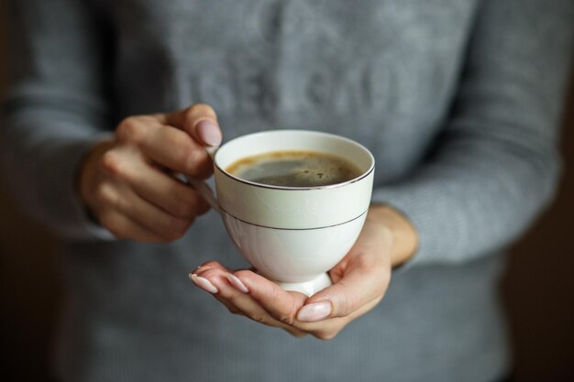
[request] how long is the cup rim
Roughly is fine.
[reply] 3 in
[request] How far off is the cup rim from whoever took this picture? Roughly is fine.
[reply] 20 in
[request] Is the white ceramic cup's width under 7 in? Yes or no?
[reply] yes
